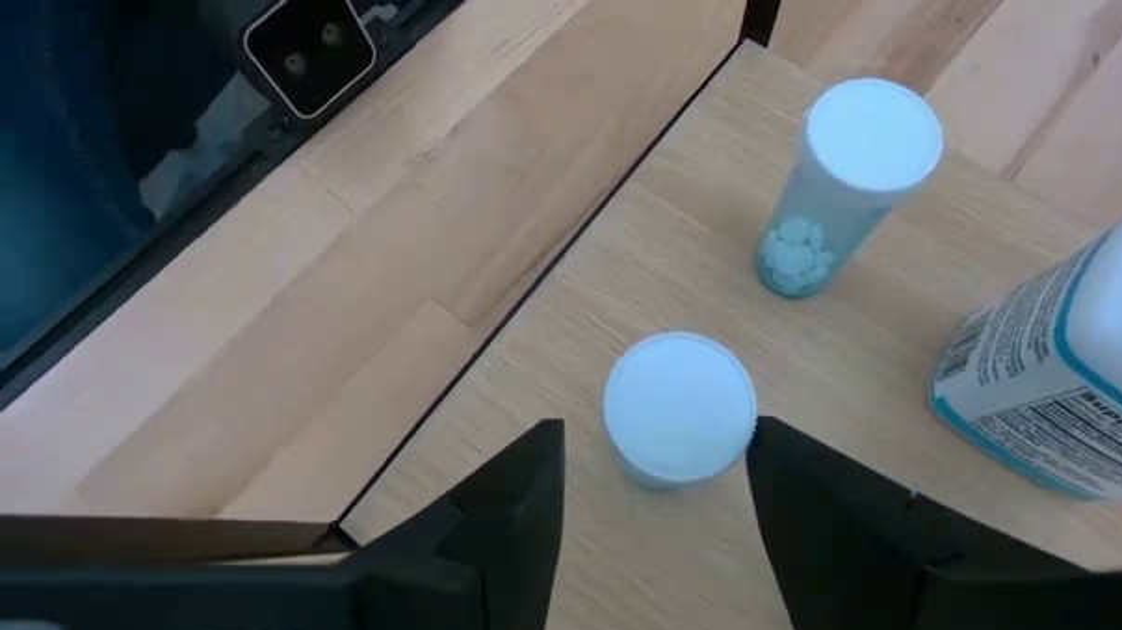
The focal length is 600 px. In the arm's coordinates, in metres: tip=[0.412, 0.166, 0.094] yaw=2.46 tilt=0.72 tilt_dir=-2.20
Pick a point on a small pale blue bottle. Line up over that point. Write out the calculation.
Small pale blue bottle: at (682, 407)
Going straight down, the gripper lands at: (656, 440)
Error right in the picture ≈ 0.004 m
Error up in the picture ≈ 0.003 m
Picture right, in the arm's axes = (cos(yaw), sin(yaw)) = (cos(2.46), sin(2.46)) = (-0.777, 0.630)
Picture up, in the arm's axes = (-sin(yaw), cos(yaw)) = (-0.630, -0.777)
Move = error right × picture right + error up × picture up = 0.004 × (-0.777, 0.630) + 0.003 × (-0.630, -0.777) = (-0.005, 0.000) m
Goal = tip + move = (0.412, 0.166) + (-0.005, 0.000) = (0.407, 0.166) m
Length of the move = √((-0.005)² + 0.000²) = 0.005 m
Lined up before moving (within 0.02 m)? 0.005 < 0.02, so yes
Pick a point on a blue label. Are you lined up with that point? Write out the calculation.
Blue label: at (1087, 363)
Going straight down, the gripper lands at: (656, 440)
Error right in the picture ≈ 0.079 m
Error up in the picture ≈ 0.012 m
Picture right, in the arm's axes = (cos(yaw), sin(yaw)) = (cos(2.46), sin(2.46)) = (-0.777, 0.630)
Picture up, in the arm's axes = (-sin(yaw), cos(yaw)) = (-0.630, -0.777)
Move = error right × picture right + error up × picture up = 0.079 × (-0.777, 0.630) + 0.012 × (-0.630, -0.777) = (-0.069, 0.040) m
Goal = tip + move = (0.412, 0.166) + (-0.069, 0.040) = (0.343, 0.206) m
Length of the move = √((-0.069)² + 0.040²) = 0.080 m
Lined up (within 0.02 m)? 0.080 ≥ 0.02, so no
